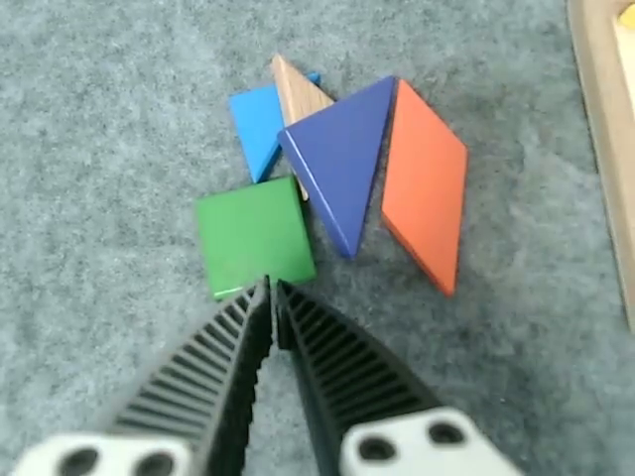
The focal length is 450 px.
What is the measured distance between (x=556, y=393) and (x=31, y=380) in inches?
6.80

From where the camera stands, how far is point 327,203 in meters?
0.139

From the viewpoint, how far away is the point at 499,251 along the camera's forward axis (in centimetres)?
14.7

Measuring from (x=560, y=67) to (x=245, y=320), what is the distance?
14.0cm

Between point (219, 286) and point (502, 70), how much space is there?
0.124m

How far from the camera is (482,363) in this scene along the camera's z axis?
5.54 inches

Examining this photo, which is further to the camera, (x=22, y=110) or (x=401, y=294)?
(x=22, y=110)

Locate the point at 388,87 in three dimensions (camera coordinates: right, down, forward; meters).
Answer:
(0.024, -0.052, 0.152)

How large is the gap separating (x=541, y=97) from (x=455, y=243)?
64 millimetres

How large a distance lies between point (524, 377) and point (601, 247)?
0.159 ft

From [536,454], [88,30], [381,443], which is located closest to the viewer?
[381,443]

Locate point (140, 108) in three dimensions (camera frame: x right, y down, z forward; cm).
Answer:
(-6.7, -5.1, 17.3)

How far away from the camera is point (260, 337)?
0.381 feet

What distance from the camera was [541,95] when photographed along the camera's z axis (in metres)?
0.157

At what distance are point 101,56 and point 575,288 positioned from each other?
0.193 metres

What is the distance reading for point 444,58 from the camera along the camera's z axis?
164mm

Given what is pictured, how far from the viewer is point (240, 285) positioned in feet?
0.455

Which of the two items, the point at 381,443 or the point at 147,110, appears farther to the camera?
the point at 147,110

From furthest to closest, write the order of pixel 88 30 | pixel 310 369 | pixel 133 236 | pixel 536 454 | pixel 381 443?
pixel 88 30, pixel 133 236, pixel 536 454, pixel 310 369, pixel 381 443

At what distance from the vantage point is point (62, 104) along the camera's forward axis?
0.176m

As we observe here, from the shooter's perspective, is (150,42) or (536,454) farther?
(150,42)

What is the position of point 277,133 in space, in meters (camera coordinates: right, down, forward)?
(-0.014, -0.037, 0.156)

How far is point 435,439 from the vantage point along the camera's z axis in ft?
0.240
